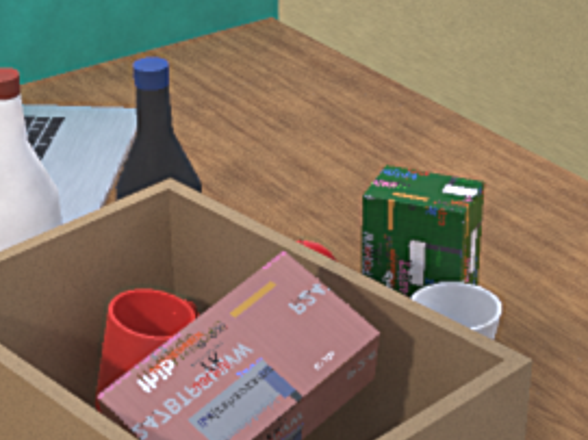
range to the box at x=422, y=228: 136 cm
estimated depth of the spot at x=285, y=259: 106 cm
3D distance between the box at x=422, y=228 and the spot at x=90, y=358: 33 cm
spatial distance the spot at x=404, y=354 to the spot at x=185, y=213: 25 cm
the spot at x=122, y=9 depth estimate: 201 cm
